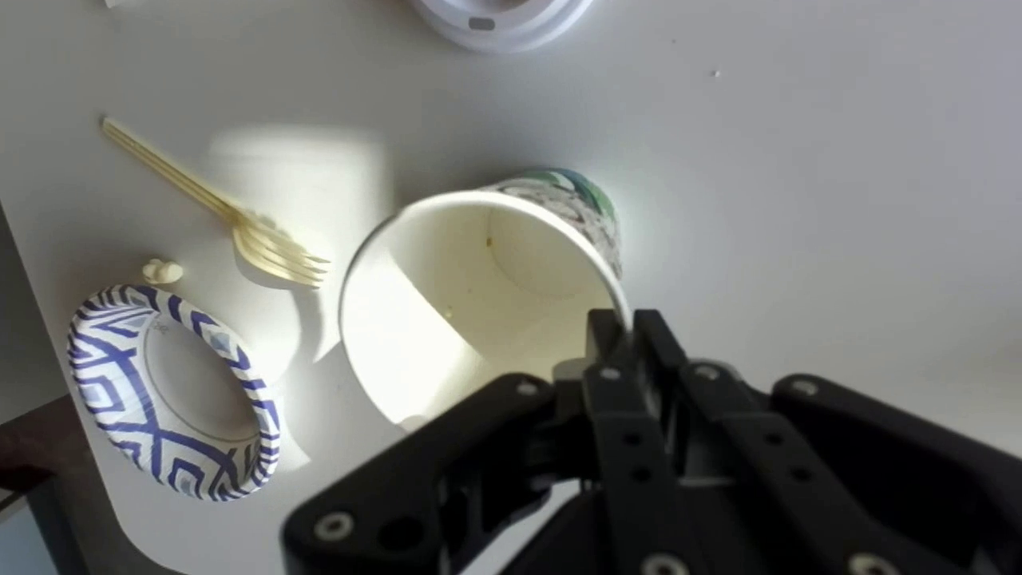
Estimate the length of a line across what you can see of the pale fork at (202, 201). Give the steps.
Actual span ≈ 15.1 cm
Edges: (104, 134), (320, 283)
Span in pixels = √((320 − 104)² + (283 − 134)²) = 262 px
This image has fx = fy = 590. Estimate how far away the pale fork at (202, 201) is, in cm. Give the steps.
Depth = focal length × actual span / span in pixels = 590 × 15.1 / 262 = 34.0 cm
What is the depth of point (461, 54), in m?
0.253
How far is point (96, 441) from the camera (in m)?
0.454
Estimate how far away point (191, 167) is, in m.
0.322
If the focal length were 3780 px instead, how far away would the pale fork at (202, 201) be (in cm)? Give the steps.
Depth = focal length × actual span / span in pixels = 3780 × 15.1 / 262 = 217.9 cm
